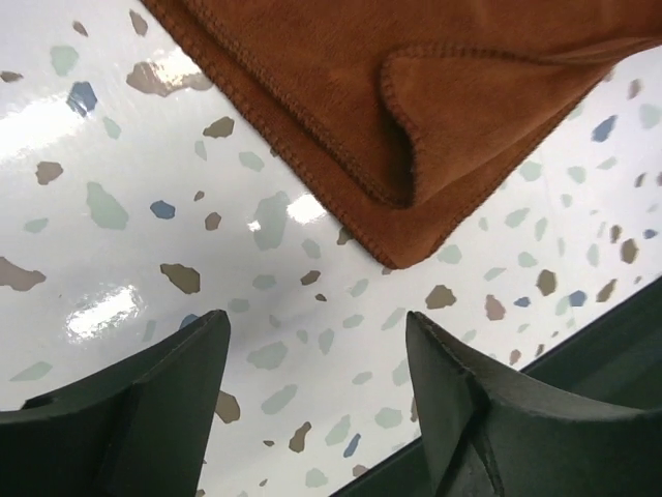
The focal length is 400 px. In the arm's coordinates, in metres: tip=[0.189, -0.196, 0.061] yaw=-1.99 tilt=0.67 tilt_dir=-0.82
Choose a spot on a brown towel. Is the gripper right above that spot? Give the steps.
Brown towel: pixel (403, 106)
Going straight down, the gripper lands at: (288, 279)
Offset right in the image ≈ 0.050 m
Offset up in the image ≈ 0.079 m
Image right, in the arm's axes = (cos(yaw), sin(yaw)) = (cos(-1.99), sin(-1.99)) = (-0.407, -0.913)
Image up, in the arm's axes = (-sin(yaw), cos(yaw)) = (0.913, -0.407)
Move = offset right × image right + offset up × image up = 0.050 × (-0.407, -0.913) + 0.079 × (0.913, -0.407) = (0.052, -0.078) m
New position = tip + move = (0.189, -0.196) + (0.052, -0.078) = (0.241, -0.274) m
Distance to move = √(0.052² + (-0.078)²) = 0.094 m
Lined up (within 0.02 m)? 0.094 ≥ 0.02, so no
